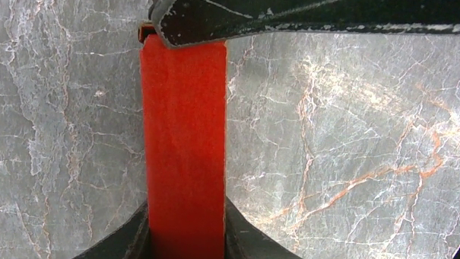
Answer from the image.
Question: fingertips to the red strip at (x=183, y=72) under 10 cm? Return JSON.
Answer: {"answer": true}

